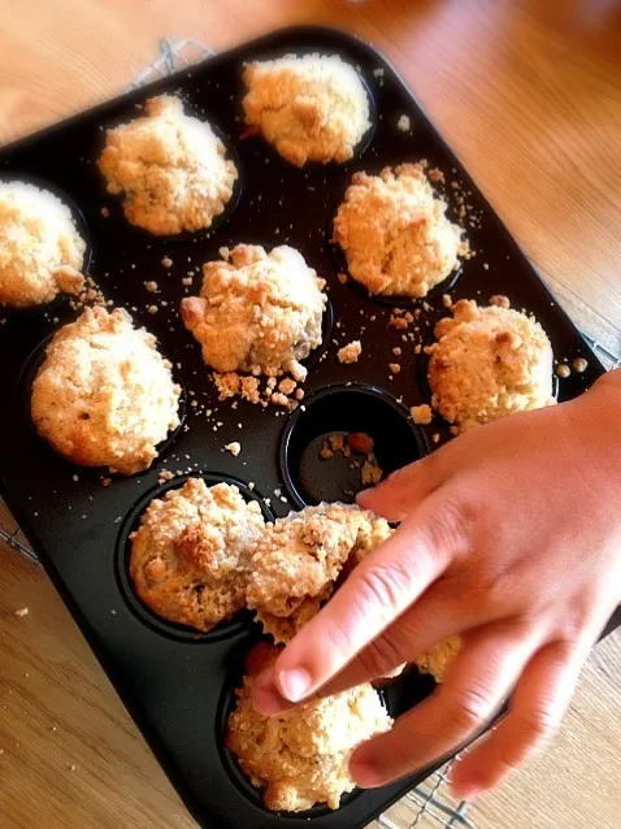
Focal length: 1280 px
Between the surface at 38,370 and the surface at 473,60, the one more in the foreground is the surface at 38,370.
The depth of the muffin with crumb topping at 195,552 is 21 in.
Of the two, the surface at 56,56 and the muffin tin cup at 233,760, the farther is the surface at 56,56.
Of the baked muffin at 105,393 and the surface at 35,53, the shallower in depth is the baked muffin at 105,393.
